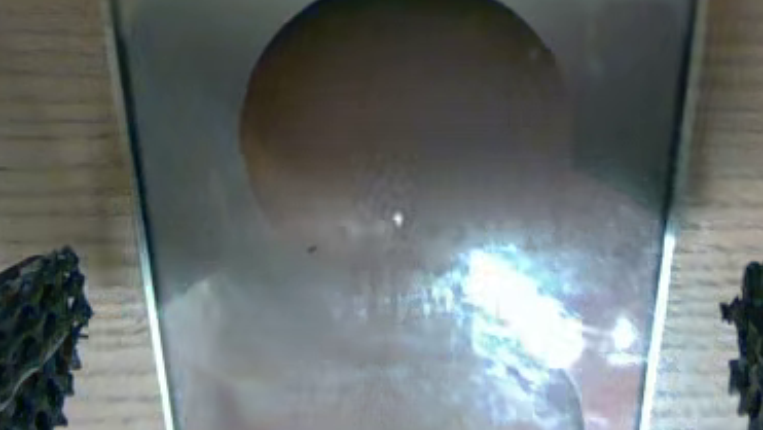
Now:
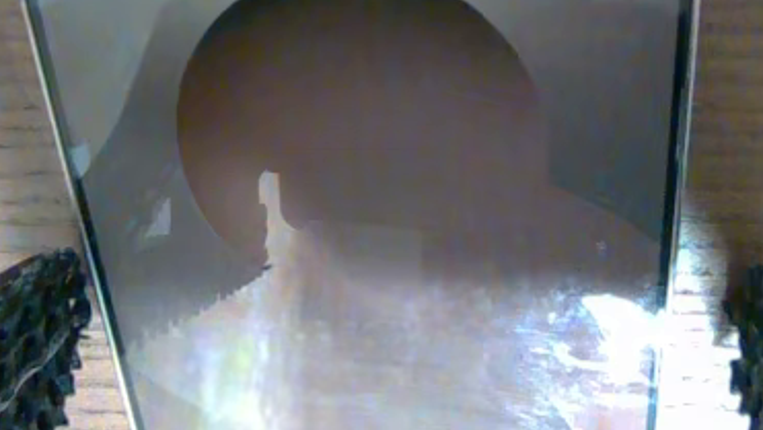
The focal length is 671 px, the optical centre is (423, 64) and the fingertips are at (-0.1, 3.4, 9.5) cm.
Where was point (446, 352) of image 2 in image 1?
[471, 324]
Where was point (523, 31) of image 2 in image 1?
[558, 37]
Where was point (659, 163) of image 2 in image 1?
[662, 155]
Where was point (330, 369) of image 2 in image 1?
[363, 343]
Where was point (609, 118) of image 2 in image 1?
[624, 113]
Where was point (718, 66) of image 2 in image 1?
[708, 72]
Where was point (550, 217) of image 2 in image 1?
[569, 199]
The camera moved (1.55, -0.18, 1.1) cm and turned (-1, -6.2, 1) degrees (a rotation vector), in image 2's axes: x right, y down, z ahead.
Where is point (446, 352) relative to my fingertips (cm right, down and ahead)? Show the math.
In image 1: (471, 324)
Lens distortion: small
Corrected for the turn = (471, 324) rotated by (1, 6.2, -1) degrees = (549, 313)
Parallax in x = 549 − 446 = 103 px
Pixels from centre = 549 − 423 = 126 px
Depth = (focal length × move right − pixels from centre × move ahead) / parallax = (671 × 1.55 − 126 × 1.1) / 103 = (1040.05 − 138.6) / 103 = 901.45 / 103 = 8.8 cm
Right of the camera = (x − centre x) × depth / focal length = (446 − 423) × 8.8 / 671 = 0.3 cm
Down from the camera = (y − centre y) × depth / focal length = (352 − 64) × 8.8 / 671 = 3.8 cm
From the fingertips = (right, down, depth) − fingertips = (0.3, 3.8, 8.8) − (-0.1, 3.4, 9.5) = (0.4, 0.4, -0.7) cm
If I closed now, would that point be between the fingertips? yes
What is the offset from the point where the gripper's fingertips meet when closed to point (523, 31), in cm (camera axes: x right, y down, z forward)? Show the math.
In image 1: (558, 37)
Lens distortion: small
Corrected for the turn = (558, 37) rotated by (1, 6.2, -1) degrees = (635, 21)
Parallax in x = 635 − 523 = 112 px
Pixels from centre = 635 − 423 = 212 px
Depth = (focal length × move right − pixels from centre × move ahead) / parallax = (671 × 1.55 − 212 × 1.1) / 112 = (1040.05 − 233.2) / 112 = 806.85 / 112 = 7.2 cm
Right of the camera = (x − centre x) × depth / focal length = (523 − 423) × 7.2 / 671 = 1.1 cm
Down from the camera = (y − centre y) × depth / focal length = (31 − 64) × 7.2 / 671 = -0.4 cm
From the fingertips = (right, down, depth) − fingertips = (1.1, -0.4, 7.2) − (-0.1, 3.4, 9.5) = (1.2, -3.8, -2.3) cm
If I closed now, would that point be between the fingertips? no
